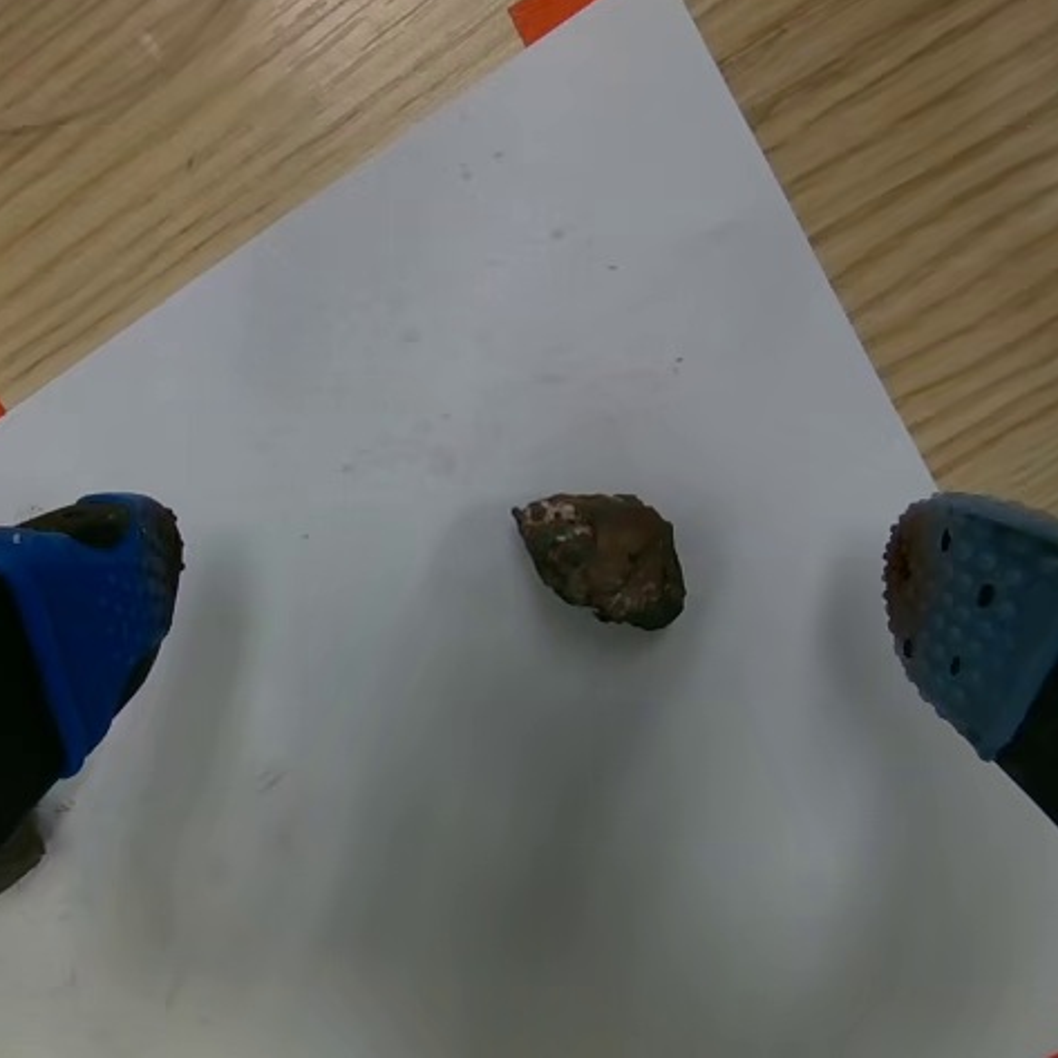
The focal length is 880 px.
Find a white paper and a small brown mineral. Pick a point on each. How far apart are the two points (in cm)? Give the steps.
White paper: at (475, 253), depth ≈ 13.0 cm
Small brown mineral: at (605, 555), depth ≈ 12.1 cm
Difference across the image ≈ 4.8 cm
Depth difference = 13.0 - 12.1 = 0.9 cm
Straight-line distance = √(difference across the image² + depth difference²) = √(4.8² + 0.9²) = 4.9 cm
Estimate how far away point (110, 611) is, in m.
0.097
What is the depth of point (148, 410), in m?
0.135
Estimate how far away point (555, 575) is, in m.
0.122
